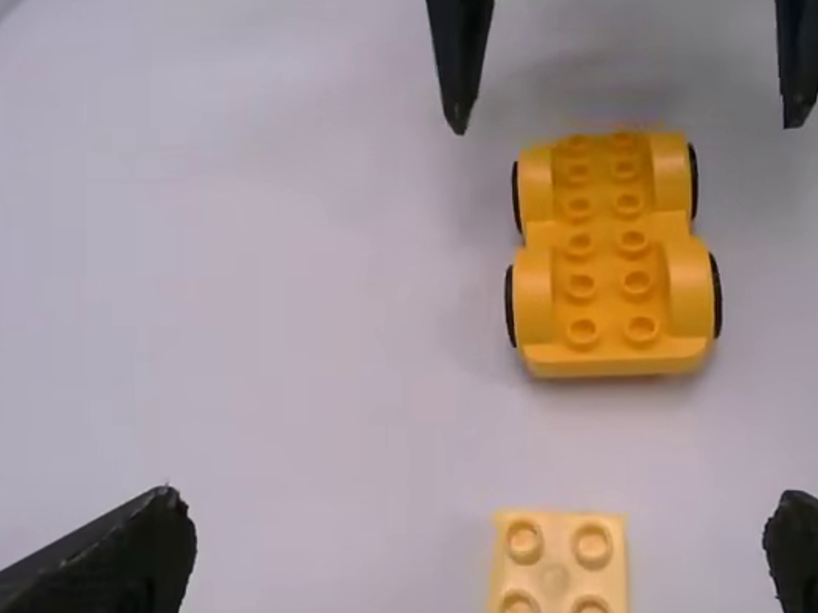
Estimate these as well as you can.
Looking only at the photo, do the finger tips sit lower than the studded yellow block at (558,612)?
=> no
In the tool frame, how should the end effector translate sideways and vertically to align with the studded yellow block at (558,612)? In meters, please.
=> right: 0.018 meters and down: 0.047 meters
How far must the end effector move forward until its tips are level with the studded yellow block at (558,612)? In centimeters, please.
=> 2.0 centimeters
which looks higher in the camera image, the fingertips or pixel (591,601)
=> the fingertips
